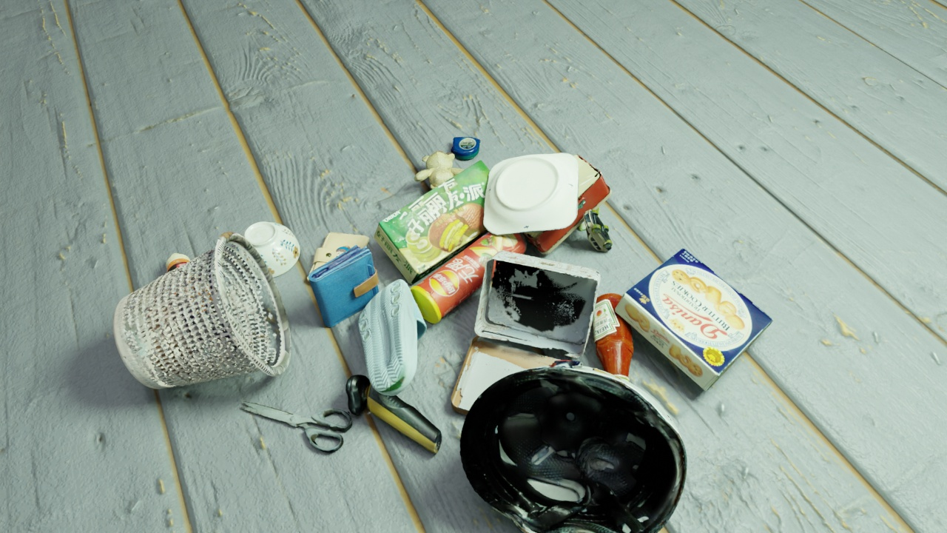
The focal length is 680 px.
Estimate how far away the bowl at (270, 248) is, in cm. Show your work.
Edges: (256, 222), (290, 269)
Physical size ≈ 10.3 cm
Apparent size = sqrt((290 - 256)^2 + (269 - 222)^2) = 58 px
Depth = focal length * physical size / apparent size = 680 * 10.3 / 58 = 120.8 cm
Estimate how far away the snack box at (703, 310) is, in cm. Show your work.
Edges: (645, 276), (738, 357)
Physical size ≈ 19.1 cm
Apparent size = sqrt((738 - 645)^2 + (357 - 276)^2) = 123 px
Depth = focal length * physical size / apparent size = 680 * 19.1 / 123 = 105.6 cm
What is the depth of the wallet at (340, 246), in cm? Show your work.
Edges: (311, 267), (369, 239)
Physical size ≈ 11.4 cm
Apparent size = sqrt((369 - 311)^2 + (267 - 239)^2) = 64 px
Depth = focal length * physical size / apparent size = 680 * 11.4 / 64 = 121.1 cm
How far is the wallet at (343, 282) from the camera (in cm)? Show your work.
Edges: (316, 302), (374, 268)
Physical size ≈ 10.9 cm
Apparent size = sqrt((374 - 316)^2 + (302 - 268)^2) = 67 px
Depth = focal length * physical size / apparent size = 680 * 10.9 / 67 = 110.6 cm
